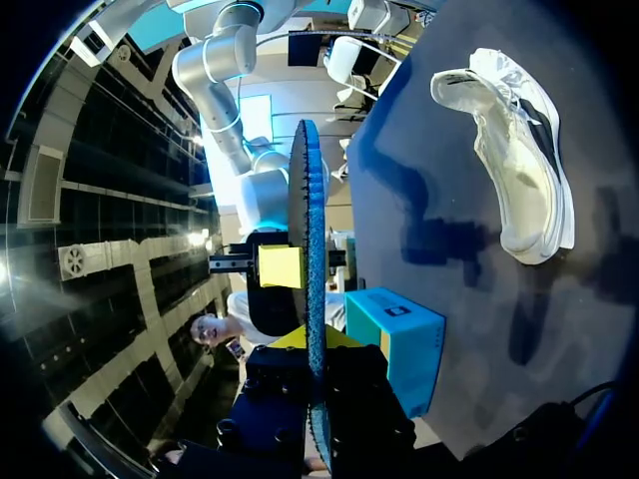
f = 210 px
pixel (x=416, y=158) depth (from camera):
0.438 m
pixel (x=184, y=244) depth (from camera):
4.287 m
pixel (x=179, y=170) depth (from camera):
4.002 m
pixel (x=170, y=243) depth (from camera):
3.803 m
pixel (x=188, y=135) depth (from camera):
4.132 m
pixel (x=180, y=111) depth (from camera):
3.613 m
